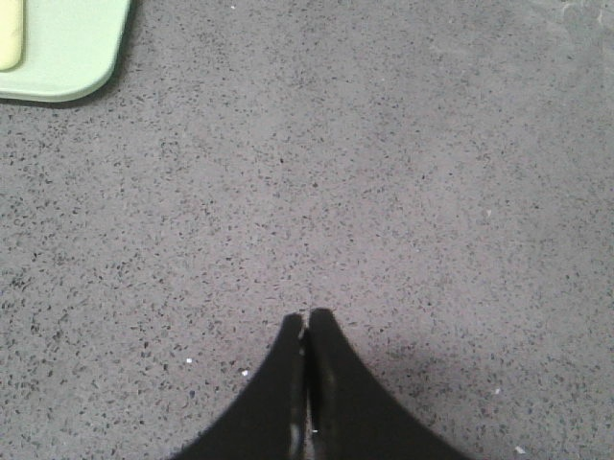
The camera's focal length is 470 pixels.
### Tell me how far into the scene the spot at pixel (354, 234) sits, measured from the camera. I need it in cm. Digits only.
27.7

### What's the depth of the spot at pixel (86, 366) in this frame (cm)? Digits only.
22.2

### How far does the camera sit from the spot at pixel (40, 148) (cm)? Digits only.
27.4

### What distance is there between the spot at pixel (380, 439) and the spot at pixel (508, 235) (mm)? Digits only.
258

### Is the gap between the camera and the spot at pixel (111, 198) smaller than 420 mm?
yes

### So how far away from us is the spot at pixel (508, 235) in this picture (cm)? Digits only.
29.4

